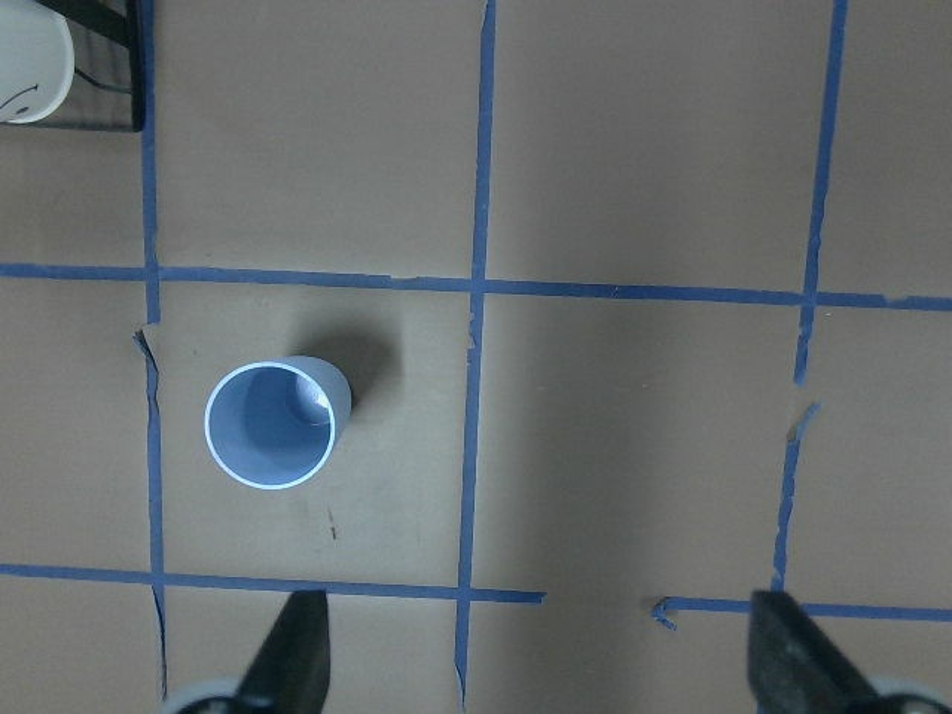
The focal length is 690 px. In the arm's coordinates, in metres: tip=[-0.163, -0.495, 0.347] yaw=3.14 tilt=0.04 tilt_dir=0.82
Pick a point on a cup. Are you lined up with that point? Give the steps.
Cup: pixel (278, 412)
Going straight down, the gripper lands at: (509, 372)
Error right in the picture ≈ -0.173 m
Error up in the picture ≈ -0.028 m
Picture right, in the arm's axes = (cos(yaw), sin(yaw)) = (cos(3.14), sin(3.14)) = (-1.000, 0.002)
Picture up, in the arm's axes = (-sin(yaw), cos(yaw)) = (-0.002, -1.000)
Move = error right × picture right + error up × picture up = -0.173 × (-1.000, 0.002) + (-0.028) × (-0.002, -1.000) = (0.173, 0.028) m
Target = tip + move = (-0.163, -0.495) + (0.173, 0.028) = (0.010, -0.467) m
Length of the move = √(0.173² + 0.028²) = 0.175 m
Lined up (within 0.02 m)? 0.175 ≥ 0.02, so no
